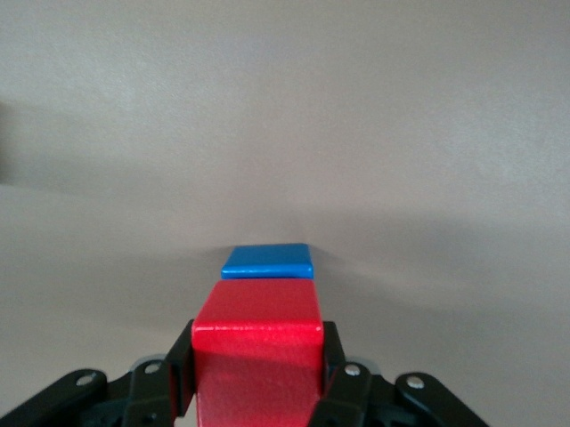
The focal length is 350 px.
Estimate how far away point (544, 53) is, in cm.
21.0
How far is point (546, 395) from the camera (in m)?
0.245
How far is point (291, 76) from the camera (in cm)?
21.2
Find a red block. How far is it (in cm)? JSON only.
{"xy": [259, 342], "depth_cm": 13.4}
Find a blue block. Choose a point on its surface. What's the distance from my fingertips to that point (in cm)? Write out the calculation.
Where the fingertips would meet: at (264, 340), depth: about 16.4 cm
Blue block: at (268, 260), depth: about 19.3 cm
Forward = object depth - fingertip depth = 19.3 - 16.4 = 2.9 cm
Right of the fingertips: about 0.0 cm
Down from the fingertips: about -3.4 cm
Total distance = sqrt(forward^2 + right^2 + down^2) = sqrt(2.9^2 + 0.0^2 + (-3.4)^2) = 4.5 cm
